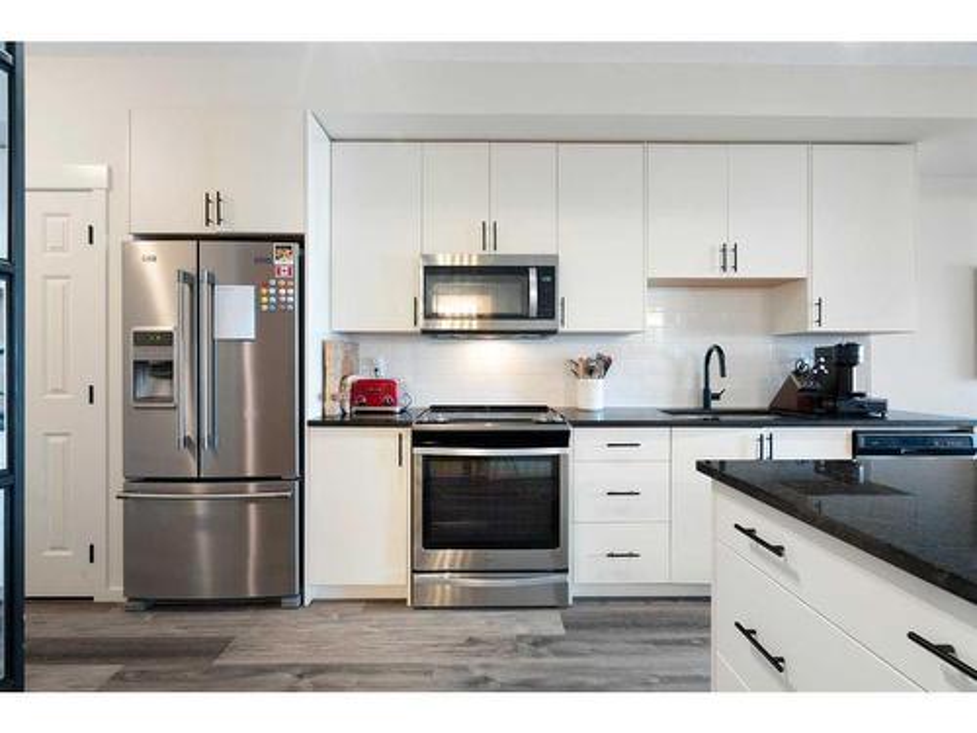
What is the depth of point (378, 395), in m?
2.959
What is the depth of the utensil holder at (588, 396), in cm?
319.9
